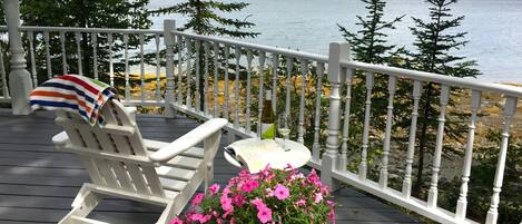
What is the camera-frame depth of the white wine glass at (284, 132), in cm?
252.7
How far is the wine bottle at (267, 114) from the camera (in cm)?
251.0
